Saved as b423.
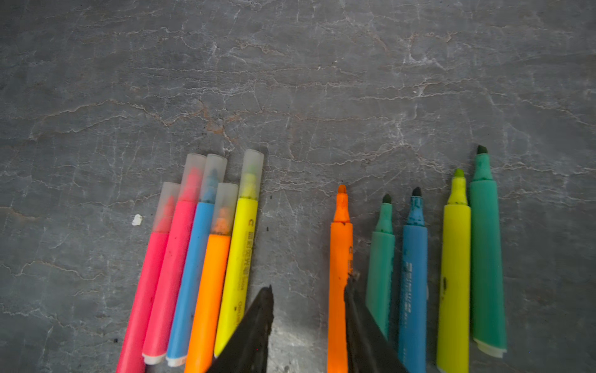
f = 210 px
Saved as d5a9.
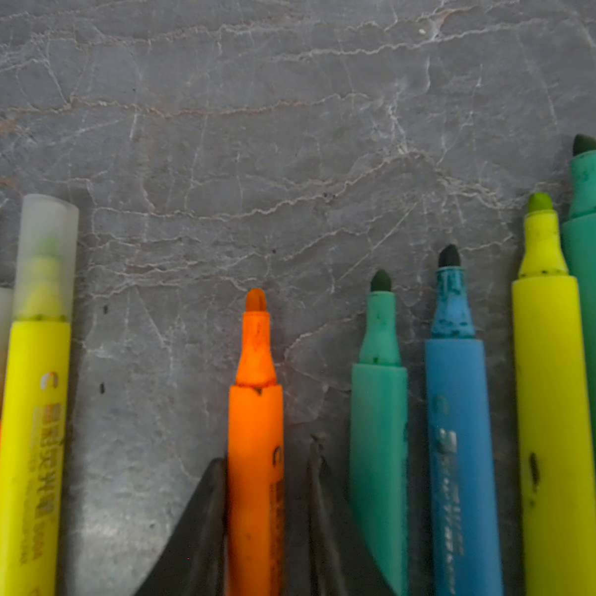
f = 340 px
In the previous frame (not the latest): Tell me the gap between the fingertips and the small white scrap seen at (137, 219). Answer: 0.156 m
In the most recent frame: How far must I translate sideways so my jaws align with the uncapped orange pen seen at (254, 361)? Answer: left: 0.002 m
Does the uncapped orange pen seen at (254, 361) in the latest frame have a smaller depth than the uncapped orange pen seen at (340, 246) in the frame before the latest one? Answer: yes
